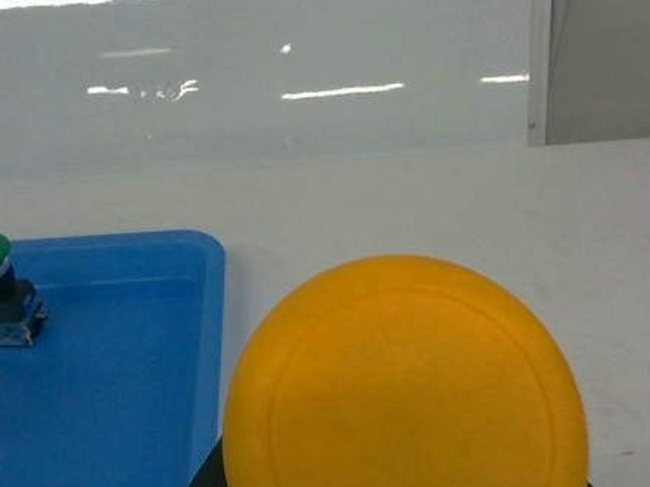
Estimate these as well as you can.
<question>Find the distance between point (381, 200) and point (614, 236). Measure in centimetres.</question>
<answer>19.9</answer>
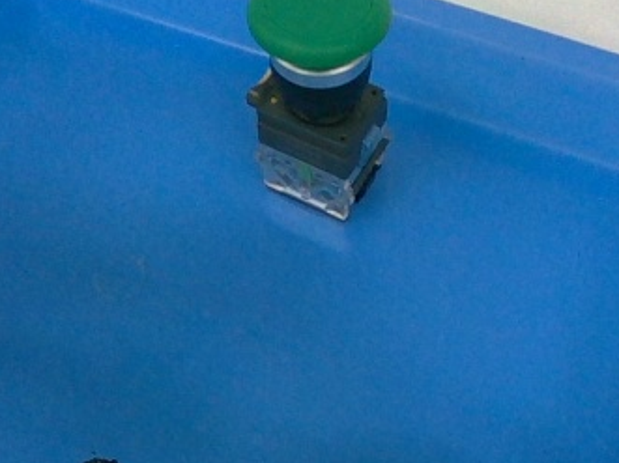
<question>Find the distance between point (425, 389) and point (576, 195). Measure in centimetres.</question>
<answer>10.1</answer>
